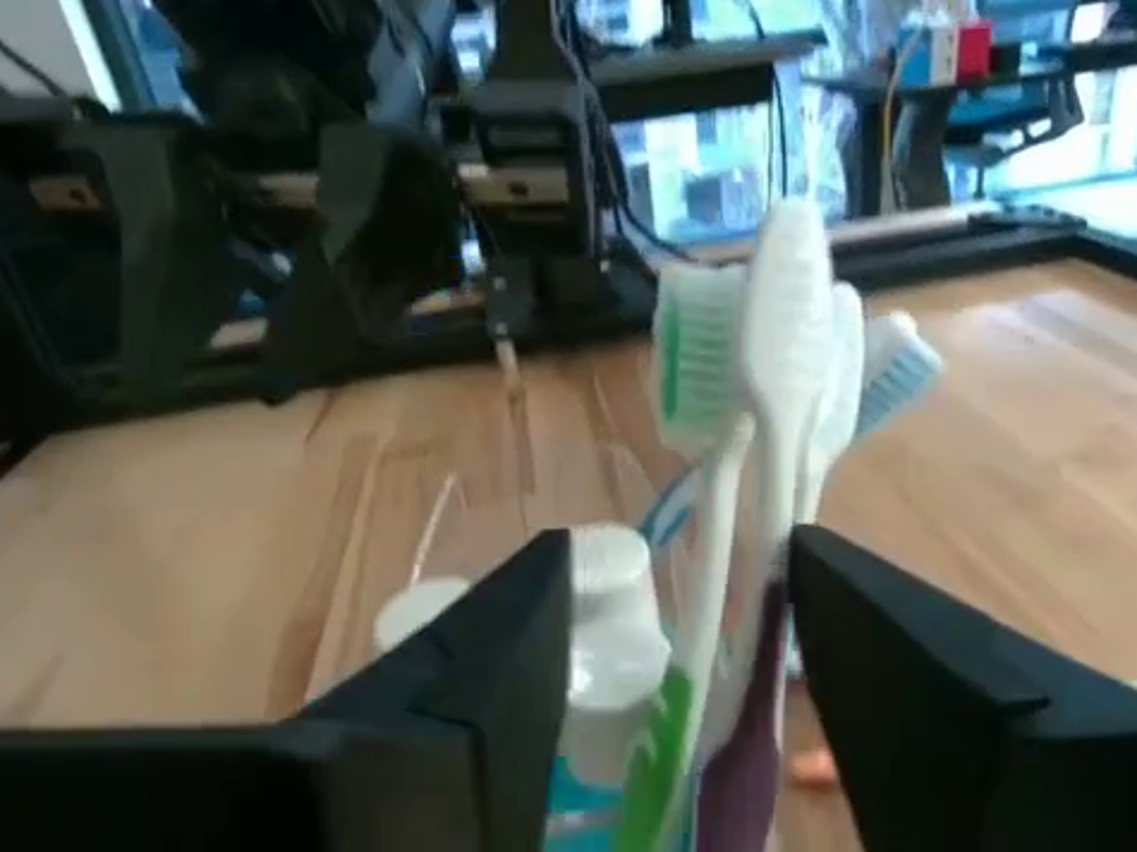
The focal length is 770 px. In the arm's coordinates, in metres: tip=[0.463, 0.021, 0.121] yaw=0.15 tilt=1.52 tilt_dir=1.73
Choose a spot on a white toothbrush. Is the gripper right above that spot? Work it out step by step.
White toothbrush: at (779, 400)
Spot straight below the gripper: (694, 551)
Error right in the image ≈ 0.013 m
Error up in the image ≈ 0.002 m
Image right, in the arm's axes = (cos(yaw), sin(yaw)) = (cos(0.15), sin(0.15)) = (0.989, 0.149)
Image up, in the arm's axes = (-sin(yaw), cos(yaw)) = (-0.149, 0.989)
Move = error right · image right + error up · image up = 0.013 · (0.989, 0.149) + 0.002 · (-0.149, 0.989) = (0.013, 0.004) m
Goal = tip + move = (0.463, 0.021) + (0.013, 0.004) = (0.476, 0.025) m
Length of the move = √(0.013² + 0.004²) = 0.014 m
Lined up (within 0.02 m)? 0.014 < 0.02, so yes
